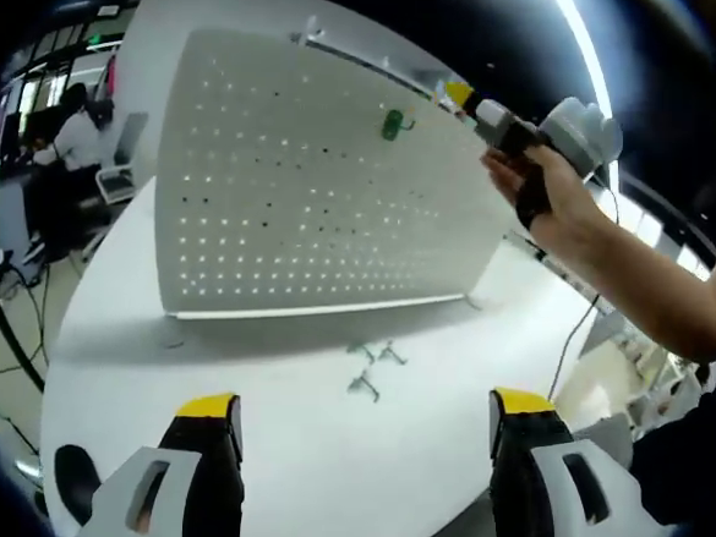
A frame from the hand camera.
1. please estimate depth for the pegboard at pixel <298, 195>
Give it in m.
0.305 metres
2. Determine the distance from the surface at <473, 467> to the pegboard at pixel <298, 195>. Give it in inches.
16.6 inches
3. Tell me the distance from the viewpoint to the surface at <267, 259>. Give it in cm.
33.5 centimetres
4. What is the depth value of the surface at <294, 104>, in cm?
23.7 centimetres
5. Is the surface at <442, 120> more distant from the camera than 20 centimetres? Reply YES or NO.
YES
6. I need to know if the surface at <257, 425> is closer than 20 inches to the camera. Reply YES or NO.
YES
